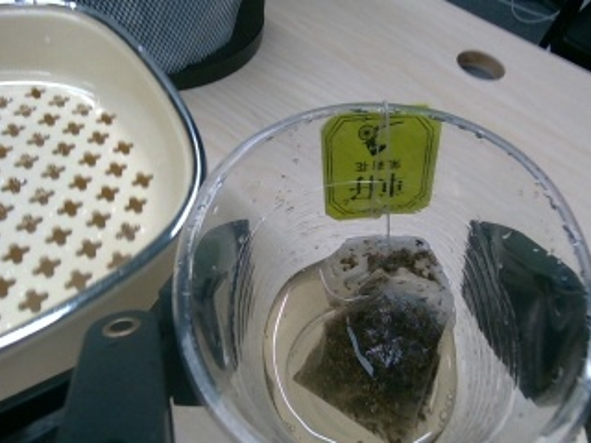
From where this photo was taken, how far away is the point at [39, 63], in centimetres? A rough figure will do. Return JSON. -> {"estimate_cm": 17}
From where this photo was taken, how far away is the dish @ [43, 185], in centimetres? A rough figure will do. Return JSON. -> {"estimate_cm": 15}
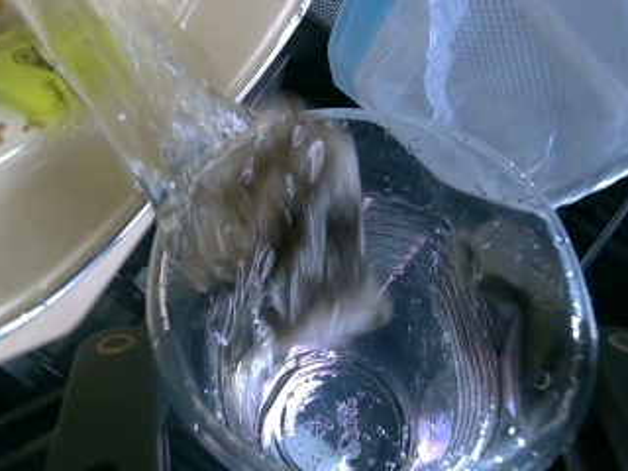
From where this photo was taken, how far away is the point at [362, 46], in centimetres? A rough figure will do. Return JSON. -> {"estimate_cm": 23}
From where this photo was taken, how far away is the point at [452, 120], in centimetres? A rough figure will do. Return JSON. -> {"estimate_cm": 23}
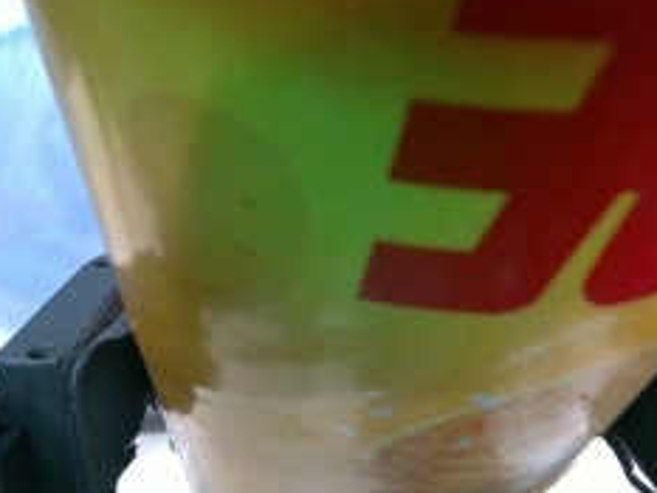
From where this photo was taken, how far away is the can @ [393, 243], in centimetres? A rough figure will do. Return JSON. -> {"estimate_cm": 4}
From where this photo was taken, how far away is the point at [396, 429], in centimetres? A rough figure will do. Return JSON. -> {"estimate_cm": 6}
